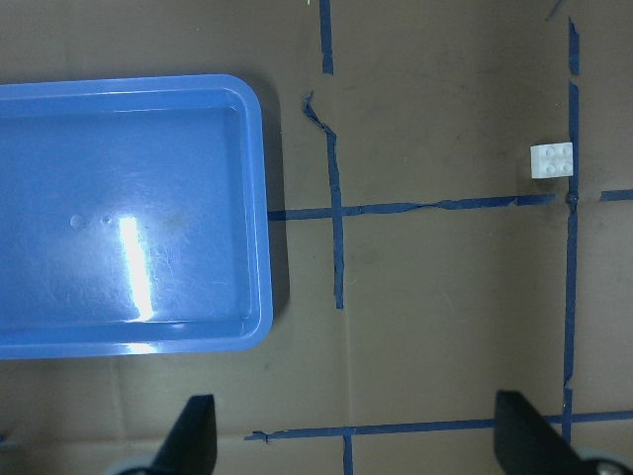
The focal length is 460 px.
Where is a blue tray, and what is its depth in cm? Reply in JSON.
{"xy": [198, 148], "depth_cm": 45.5}
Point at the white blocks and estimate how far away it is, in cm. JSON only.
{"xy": [551, 160], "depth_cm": 43.5}
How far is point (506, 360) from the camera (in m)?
0.486
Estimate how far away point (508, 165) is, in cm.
45.5
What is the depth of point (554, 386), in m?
0.490
